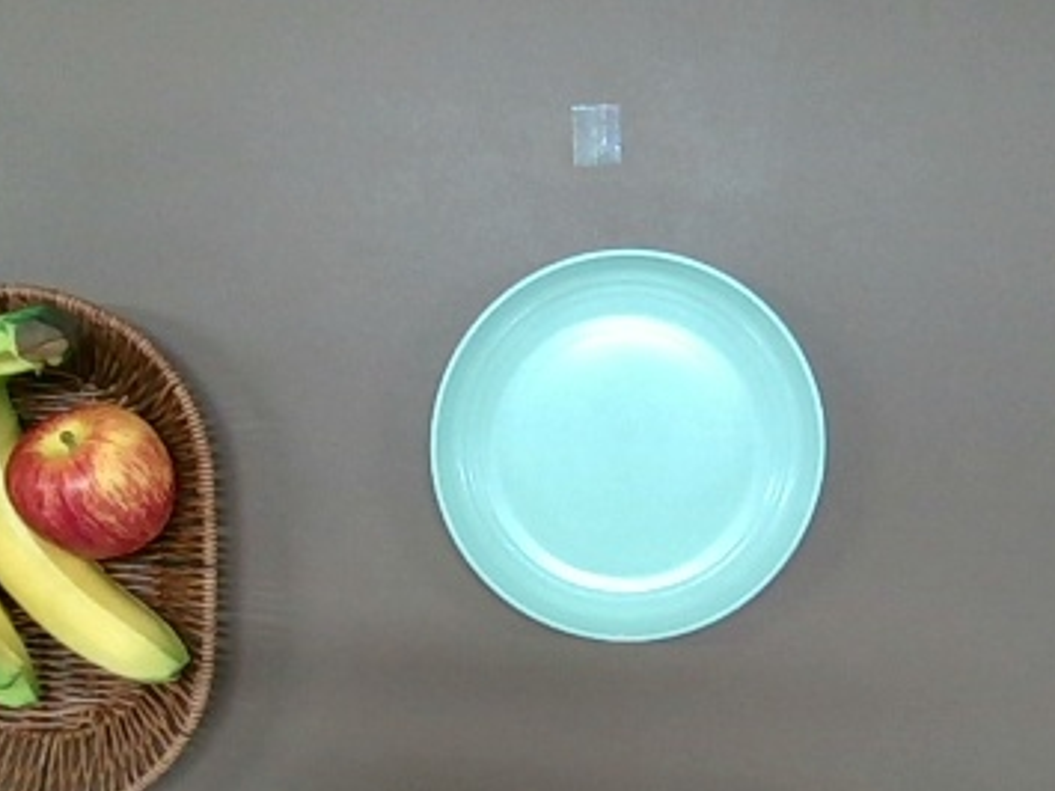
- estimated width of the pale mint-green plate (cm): 20.0
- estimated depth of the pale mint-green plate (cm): 59.9
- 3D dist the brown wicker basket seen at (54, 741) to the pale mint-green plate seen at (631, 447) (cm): 35.2
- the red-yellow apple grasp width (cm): 7.7
